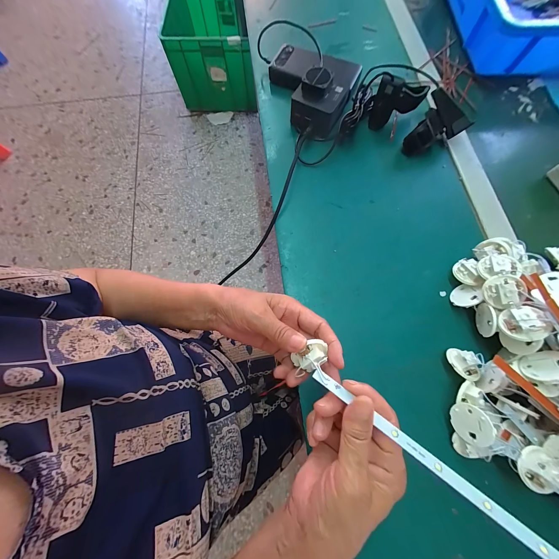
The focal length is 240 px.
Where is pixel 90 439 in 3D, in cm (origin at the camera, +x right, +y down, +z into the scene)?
(-14.0, 11.8, 17.3)

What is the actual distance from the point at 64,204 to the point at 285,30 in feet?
4.68

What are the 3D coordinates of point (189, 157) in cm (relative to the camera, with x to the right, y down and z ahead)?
(-51.3, -69.2, 133.3)

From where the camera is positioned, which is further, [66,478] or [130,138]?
[130,138]

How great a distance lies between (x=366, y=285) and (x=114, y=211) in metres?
1.39

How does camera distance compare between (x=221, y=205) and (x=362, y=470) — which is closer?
(x=362, y=470)

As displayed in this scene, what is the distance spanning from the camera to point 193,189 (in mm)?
1267

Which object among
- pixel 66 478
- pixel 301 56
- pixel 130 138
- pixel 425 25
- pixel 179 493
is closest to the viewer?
pixel 66 478

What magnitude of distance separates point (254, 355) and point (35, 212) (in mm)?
1539

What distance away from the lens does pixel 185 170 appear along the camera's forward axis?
4.331ft

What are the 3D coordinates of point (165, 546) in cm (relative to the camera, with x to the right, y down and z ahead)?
(-8.5, 20.0, 17.6)

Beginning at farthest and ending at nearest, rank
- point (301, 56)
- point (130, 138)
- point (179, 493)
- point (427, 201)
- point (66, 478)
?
1. point (130, 138)
2. point (301, 56)
3. point (427, 201)
4. point (179, 493)
5. point (66, 478)

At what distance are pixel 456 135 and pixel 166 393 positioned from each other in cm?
52.5

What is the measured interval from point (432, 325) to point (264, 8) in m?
0.68

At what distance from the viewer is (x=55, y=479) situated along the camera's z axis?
144 mm

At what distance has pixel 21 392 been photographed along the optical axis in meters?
0.15

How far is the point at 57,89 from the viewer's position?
4.962 feet

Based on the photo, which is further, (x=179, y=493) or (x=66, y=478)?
(x=179, y=493)

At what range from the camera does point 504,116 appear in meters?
0.41

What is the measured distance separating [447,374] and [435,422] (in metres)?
0.06

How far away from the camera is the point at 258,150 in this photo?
1368 millimetres

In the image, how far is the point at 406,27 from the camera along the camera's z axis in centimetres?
54.0

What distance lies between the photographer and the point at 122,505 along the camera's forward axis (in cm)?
17.1
